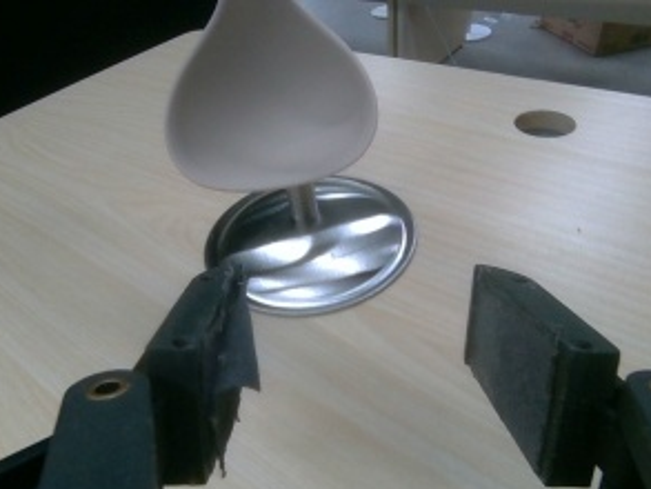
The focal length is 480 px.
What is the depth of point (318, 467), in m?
0.224
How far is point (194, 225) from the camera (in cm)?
36.8
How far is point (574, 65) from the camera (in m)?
2.023
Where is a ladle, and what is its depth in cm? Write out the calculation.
Position in the image: (272, 116)
Edges: (193, 179), (376, 126)
Size in pixels = sqrt((376 - 193)**2 + (179 - 126)**2) = 191 px
Real size ~ 8.5 cm
Depth = focal length * real size / size in pixels = 480 * 8.5 / 191 = 21.4 cm
